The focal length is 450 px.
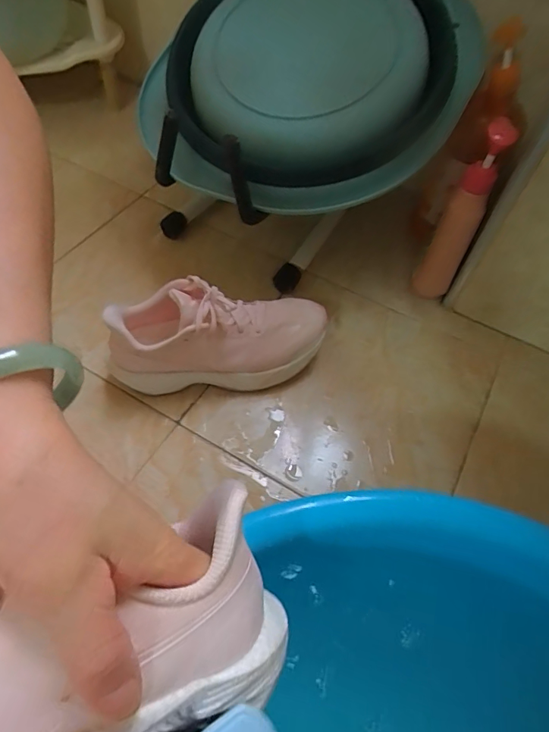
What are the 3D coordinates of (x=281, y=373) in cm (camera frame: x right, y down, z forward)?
(0.8, 0.8, 52.2)

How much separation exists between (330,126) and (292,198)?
0.280 feet

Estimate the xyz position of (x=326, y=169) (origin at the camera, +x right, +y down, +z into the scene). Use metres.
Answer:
(0.058, -0.219, 0.497)

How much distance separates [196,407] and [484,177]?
434mm

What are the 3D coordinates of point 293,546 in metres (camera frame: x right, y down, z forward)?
(0.012, 0.116, 0.286)

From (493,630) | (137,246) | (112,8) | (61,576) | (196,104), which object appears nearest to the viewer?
(61,576)

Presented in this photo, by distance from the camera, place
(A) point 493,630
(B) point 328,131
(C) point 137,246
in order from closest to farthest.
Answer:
1. (A) point 493,630
2. (B) point 328,131
3. (C) point 137,246

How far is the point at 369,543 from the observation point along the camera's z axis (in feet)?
0.989

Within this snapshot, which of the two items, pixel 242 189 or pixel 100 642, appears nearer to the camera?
pixel 100 642

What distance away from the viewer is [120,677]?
15.9cm

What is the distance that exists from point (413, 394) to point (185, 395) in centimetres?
28.0

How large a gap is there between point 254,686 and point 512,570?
0.203 metres

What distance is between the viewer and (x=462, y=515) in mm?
295

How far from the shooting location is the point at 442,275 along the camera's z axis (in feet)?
2.000

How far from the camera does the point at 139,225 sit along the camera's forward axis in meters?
0.705

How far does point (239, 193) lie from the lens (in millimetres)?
506

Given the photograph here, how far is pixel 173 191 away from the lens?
705 millimetres

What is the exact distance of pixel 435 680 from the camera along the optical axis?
0.324 meters

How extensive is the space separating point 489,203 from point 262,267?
0.312 meters

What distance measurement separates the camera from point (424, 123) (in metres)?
0.490

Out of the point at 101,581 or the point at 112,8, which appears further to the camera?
the point at 112,8

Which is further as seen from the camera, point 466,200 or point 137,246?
point 137,246

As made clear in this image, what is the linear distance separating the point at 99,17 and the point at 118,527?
34.00 inches
